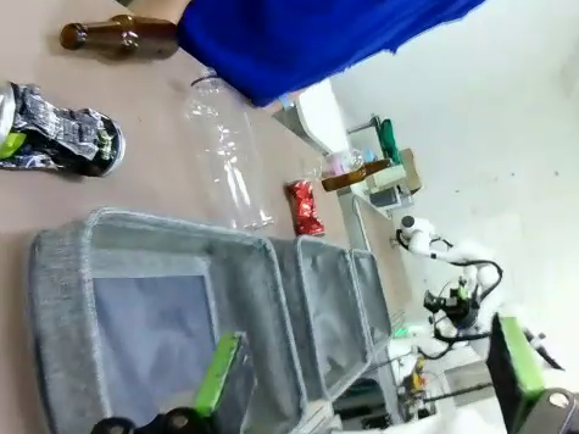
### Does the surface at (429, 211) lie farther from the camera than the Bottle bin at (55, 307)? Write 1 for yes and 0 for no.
1

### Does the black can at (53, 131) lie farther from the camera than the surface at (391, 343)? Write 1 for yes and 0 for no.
0

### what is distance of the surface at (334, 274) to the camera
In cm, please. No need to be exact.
About 81 cm from the camera.

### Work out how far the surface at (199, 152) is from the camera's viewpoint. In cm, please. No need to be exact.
About 60 cm from the camera.

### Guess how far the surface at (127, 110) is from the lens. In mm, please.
About 470 mm from the camera.

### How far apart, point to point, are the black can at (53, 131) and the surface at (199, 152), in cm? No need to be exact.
I get 30 cm.

